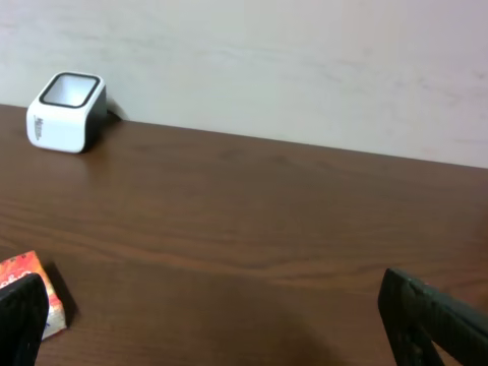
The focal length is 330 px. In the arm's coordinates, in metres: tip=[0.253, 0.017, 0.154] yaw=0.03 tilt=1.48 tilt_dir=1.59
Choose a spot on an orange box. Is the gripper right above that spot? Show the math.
Orange box: at (4, 272)
Going straight down, the gripper lands: below the picture
Gap right in the picture ≈ -0.149 m
Gap up in the picture ≈ 0.121 m
Picture right, in the arm's axes = (cos(yaw), sin(yaw)) = (cos(0.03), sin(0.03)) = (1.000, 0.030)
Picture up, in the arm's axes = (-sin(yaw), cos(yaw)) = (-0.030, 1.000)
Move = gap right × picture right + gap up × picture up = -0.149 × (1.000, 0.030) + 0.121 × (-0.030, 1.000) = (-0.153, 0.117) m
Target = tip + move = (0.253, 0.017) + (-0.153, 0.117) = (0.100, 0.134) m
Distance to move = √((-0.153)² + 0.117²) = 0.193 m
Lined up (within 0.02 m)? 0.193 ≥ 0.02, so no
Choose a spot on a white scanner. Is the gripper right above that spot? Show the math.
White scanner: at (66, 112)
Going straight down, the gripper lands: below the picture
Gap right in the picture ≈ -0.195 m
Gap up in the picture ≈ 0.381 m
Picture right, in the arm's axes = (cos(yaw), sin(yaw)) = (cos(0.03), sin(0.03)) = (1.000, 0.030)
Picture up, in the arm's axes = (-sin(yaw), cos(yaw)) = (-0.030, 1.000)
Move = gap right × picture right + gap up × picture up = -0.195 × (1.000, 0.030) + 0.381 × (-0.030, 1.000) = (-0.206, 0.375) m
Target = tip + move = (0.253, 0.017) + (-0.206, 0.375) = (0.047, 0.392) m
Distance to move = √((-0.206)² + 0.375²) = 0.428 m
Lined up (within 0.02 m)? 0.428 ≥ 0.02, so no
